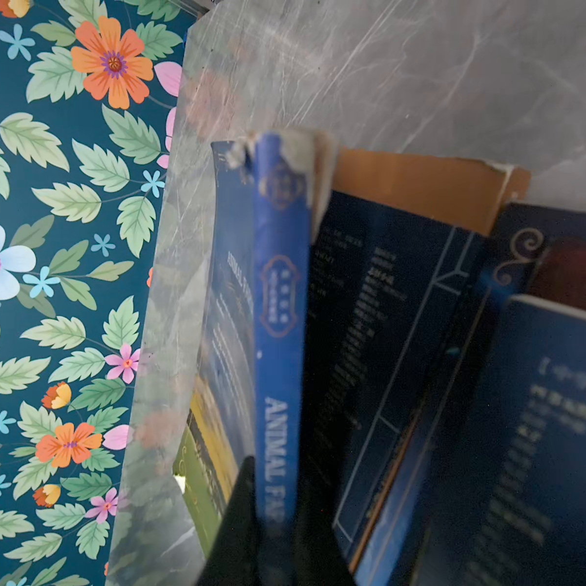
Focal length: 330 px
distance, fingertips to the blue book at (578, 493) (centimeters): 7.7
